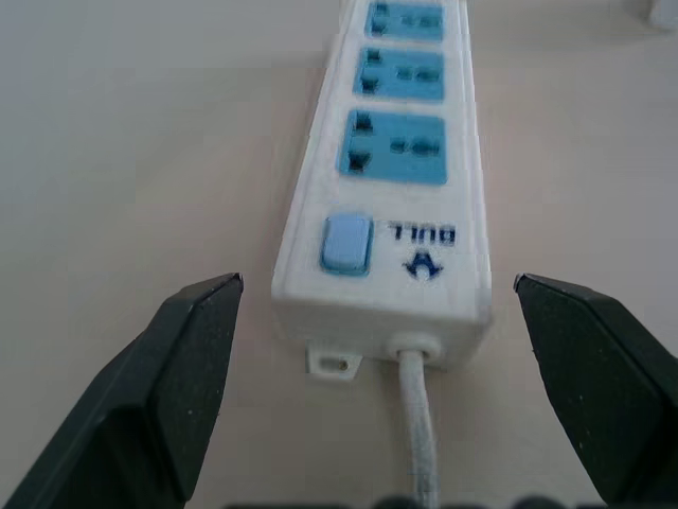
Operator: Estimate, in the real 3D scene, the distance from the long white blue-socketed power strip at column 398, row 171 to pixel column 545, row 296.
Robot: 5.0 cm
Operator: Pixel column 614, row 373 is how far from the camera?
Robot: 6.7 cm
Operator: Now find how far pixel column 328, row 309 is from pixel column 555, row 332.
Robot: 5.1 cm
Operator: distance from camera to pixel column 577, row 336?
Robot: 7.7 cm
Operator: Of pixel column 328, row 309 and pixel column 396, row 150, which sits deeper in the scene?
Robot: pixel column 396, row 150
